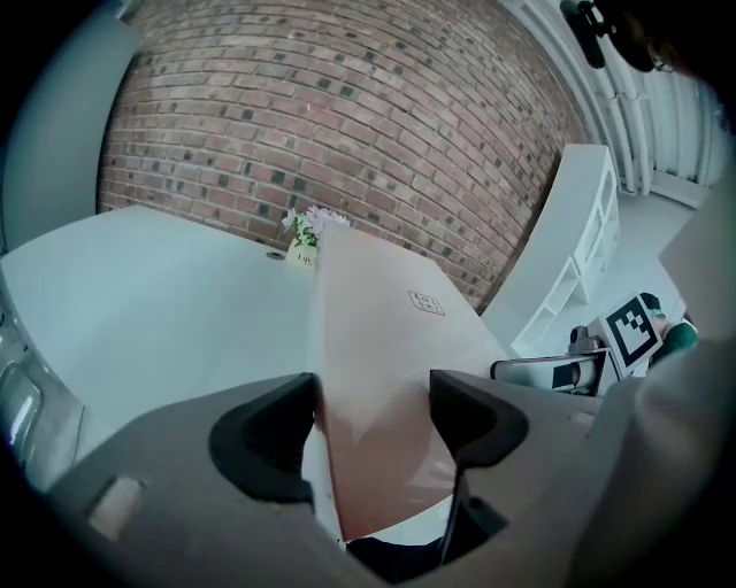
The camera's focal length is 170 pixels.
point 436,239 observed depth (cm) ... 67.6
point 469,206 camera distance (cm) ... 62.7
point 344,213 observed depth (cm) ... 56.4
